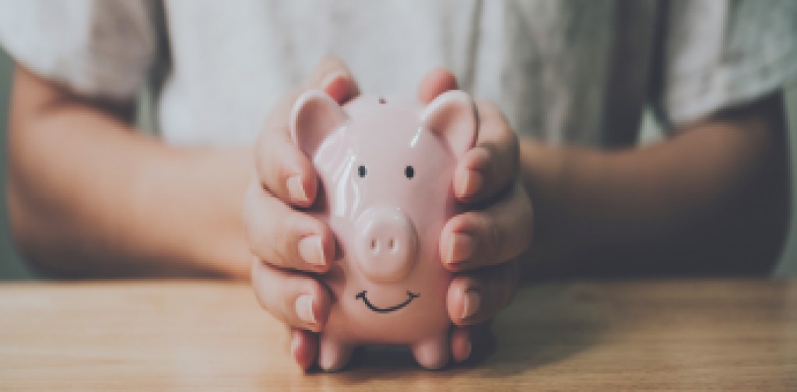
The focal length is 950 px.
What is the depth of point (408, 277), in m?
0.307
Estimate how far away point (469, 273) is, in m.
0.313
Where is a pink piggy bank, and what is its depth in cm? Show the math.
Position in the image: (387, 215)
Edges: (384, 98), (389, 341)
Apparent size = √((389 - 384)² + (341 - 98)²) = 243 px
Actual size ≈ 8.0 cm
Distance from the camera = focal length · actual size / apparent size = 950 · 8.0 / 243 = 31.3 cm
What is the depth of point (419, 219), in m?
0.306
